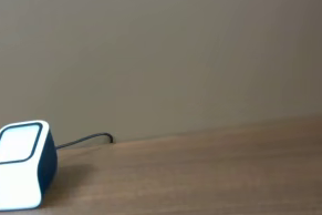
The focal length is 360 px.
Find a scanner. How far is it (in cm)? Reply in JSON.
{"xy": [17, 165], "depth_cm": 49.3}
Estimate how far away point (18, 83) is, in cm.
62.0
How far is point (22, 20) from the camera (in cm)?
56.9
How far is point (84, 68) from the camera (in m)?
0.595
